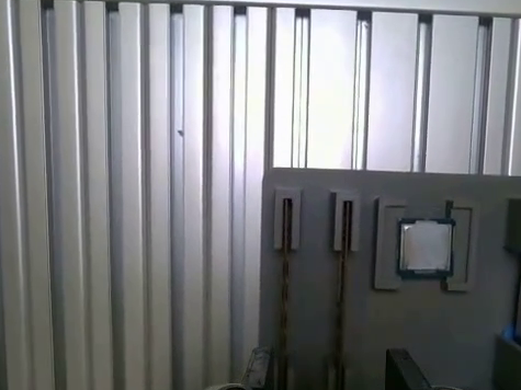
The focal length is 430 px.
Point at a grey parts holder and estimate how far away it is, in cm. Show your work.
Location: (448, 320)
Opposite edges: (262, 310), (513, 320)
Span in the image = √((513 - 262)² + (320 - 310)²) = 251 px
Physical span ≈ 16.8 cm
Depth = focal length × physical span / span in the image = 430 × 16.8 / 251 = 28.8 cm
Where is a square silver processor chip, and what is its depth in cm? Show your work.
Location: (426, 238)
Opposite edges: (426, 220), (426, 273)
Span in the image = 273 - 220 = 53 px
Physical span ≈ 3.3 cm
Depth = focal length × physical span / span in the image = 430 × 3.3 / 53 = 26.8 cm
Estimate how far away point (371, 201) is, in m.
0.27
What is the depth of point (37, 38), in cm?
26.8
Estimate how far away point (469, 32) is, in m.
0.28
